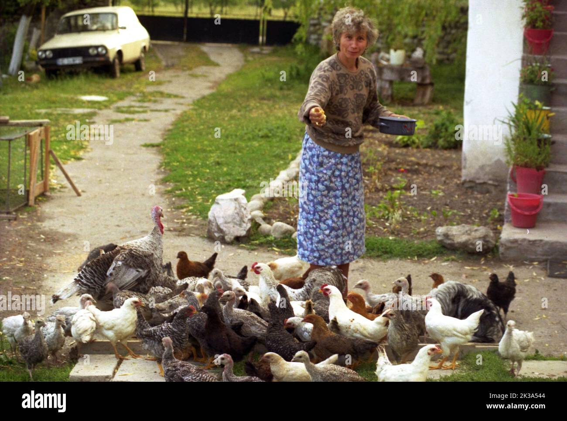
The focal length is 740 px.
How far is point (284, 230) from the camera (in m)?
8.12
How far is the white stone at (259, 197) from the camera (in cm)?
921.1
